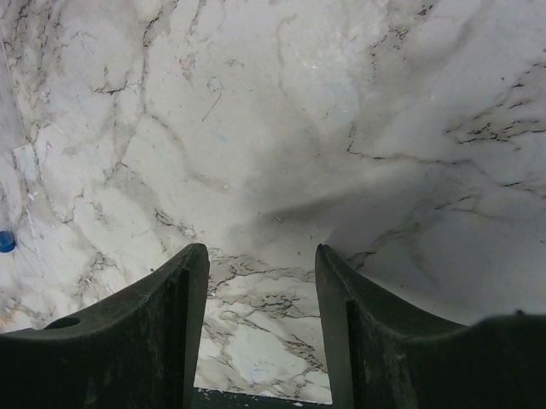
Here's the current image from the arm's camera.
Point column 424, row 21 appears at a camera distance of 99 mm.
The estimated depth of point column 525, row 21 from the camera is 88 mm.
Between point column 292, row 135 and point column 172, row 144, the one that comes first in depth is point column 292, row 135.
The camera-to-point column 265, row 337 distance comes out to 196 mm.
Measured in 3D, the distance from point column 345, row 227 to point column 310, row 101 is 49 mm.
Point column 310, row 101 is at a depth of 127 mm.
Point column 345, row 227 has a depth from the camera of 140 mm.
